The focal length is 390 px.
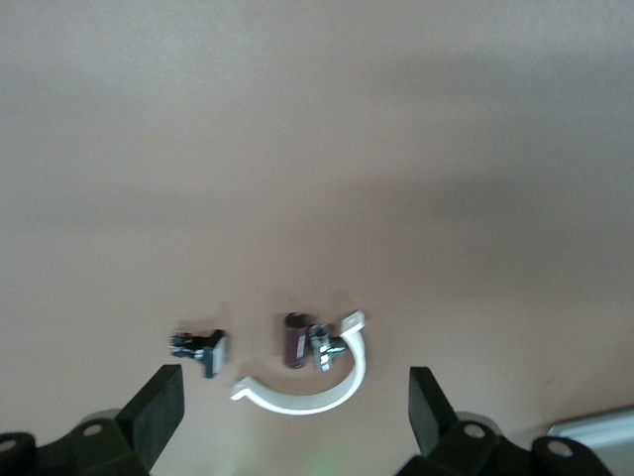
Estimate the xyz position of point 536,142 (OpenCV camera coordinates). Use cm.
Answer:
(20.2, -9.3, 35.6)

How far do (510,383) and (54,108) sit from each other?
59.5 centimetres

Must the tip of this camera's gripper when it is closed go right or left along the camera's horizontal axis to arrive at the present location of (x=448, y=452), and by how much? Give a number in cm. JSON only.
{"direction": "right", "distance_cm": 4.2}

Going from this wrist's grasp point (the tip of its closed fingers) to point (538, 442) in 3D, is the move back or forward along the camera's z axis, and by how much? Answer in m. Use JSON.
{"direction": "back", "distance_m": 0.064}

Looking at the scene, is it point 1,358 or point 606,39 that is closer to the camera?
point 606,39

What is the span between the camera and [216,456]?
1.857ft

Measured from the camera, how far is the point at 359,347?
1.445 ft

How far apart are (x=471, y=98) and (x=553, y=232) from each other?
0.169 m

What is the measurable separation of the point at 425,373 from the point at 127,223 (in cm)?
36.3

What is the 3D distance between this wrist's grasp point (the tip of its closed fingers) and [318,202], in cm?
24.6

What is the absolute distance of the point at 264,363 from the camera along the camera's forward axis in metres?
0.484

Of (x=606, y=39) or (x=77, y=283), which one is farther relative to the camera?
(x=77, y=283)

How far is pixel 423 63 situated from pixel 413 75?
1.2 centimetres

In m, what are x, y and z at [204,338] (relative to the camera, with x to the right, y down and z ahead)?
(-0.140, 0.117, 0.466)

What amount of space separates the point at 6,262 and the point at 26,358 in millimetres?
144

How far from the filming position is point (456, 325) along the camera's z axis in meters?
0.451

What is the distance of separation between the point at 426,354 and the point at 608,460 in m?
0.298

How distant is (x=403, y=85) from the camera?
1.106 ft

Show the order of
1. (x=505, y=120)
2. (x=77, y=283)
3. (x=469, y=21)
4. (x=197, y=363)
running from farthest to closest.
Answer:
(x=197, y=363) → (x=77, y=283) → (x=505, y=120) → (x=469, y=21)

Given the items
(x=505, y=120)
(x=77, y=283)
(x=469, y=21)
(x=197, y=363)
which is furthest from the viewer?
(x=197, y=363)

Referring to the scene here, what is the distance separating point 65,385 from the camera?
1.672 feet

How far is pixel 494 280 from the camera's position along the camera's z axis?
423 mm

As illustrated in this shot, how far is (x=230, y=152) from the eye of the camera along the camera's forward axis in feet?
1.204

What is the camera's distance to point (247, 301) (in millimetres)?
443

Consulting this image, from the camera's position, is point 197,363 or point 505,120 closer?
point 505,120

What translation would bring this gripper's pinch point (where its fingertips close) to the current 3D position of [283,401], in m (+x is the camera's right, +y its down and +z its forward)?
(-0.037, 0.144, 0.334)

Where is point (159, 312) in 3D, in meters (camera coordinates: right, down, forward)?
(-0.190, 0.084, 0.454)
